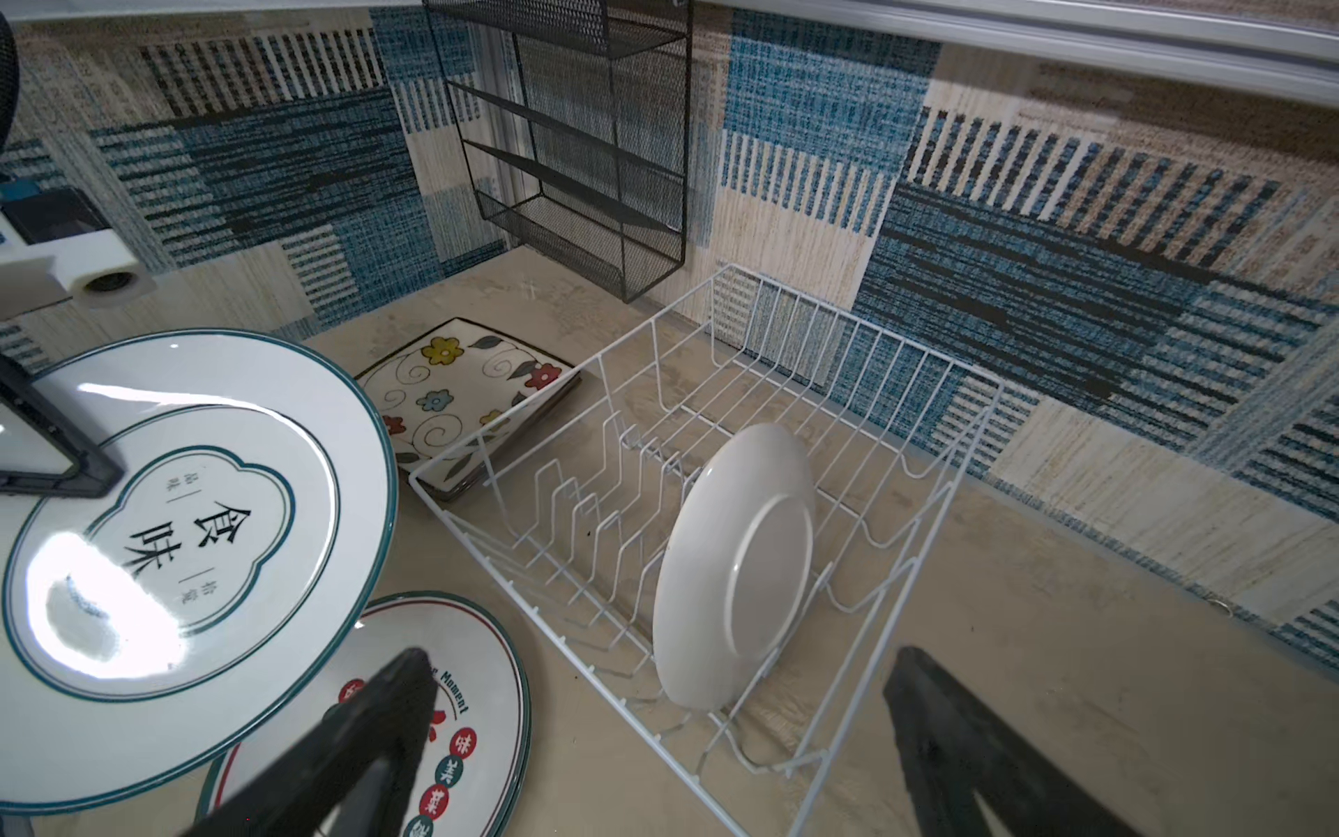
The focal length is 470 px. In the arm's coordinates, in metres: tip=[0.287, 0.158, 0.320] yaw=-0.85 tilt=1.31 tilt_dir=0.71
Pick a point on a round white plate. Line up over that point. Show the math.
Round white plate: at (182, 552)
Spot straight below the gripper: below the image
Error right in the image ≈ -0.229 m
Error up in the image ≈ 0.095 m
Image right, in the arm's axes = (cos(yaw), sin(yaw)) = (cos(-0.85), sin(-0.85)) = (0.660, -0.751)
Image up, in the arm's axes = (-sin(yaw), cos(yaw)) = (0.751, 0.660)
Move = error right × image right + error up × image up = -0.229 × (0.660, -0.751) + 0.095 × (0.751, 0.660) = (-0.080, 0.235) m
Goal = tip + move = (0.287, 0.158) + (-0.080, 0.235) = (0.207, 0.393) m
Length of the move = √((-0.080)² + 0.235²) = 0.248 m
Lined up before the move (within 0.02 m)? 0.248 ≥ 0.02, so no
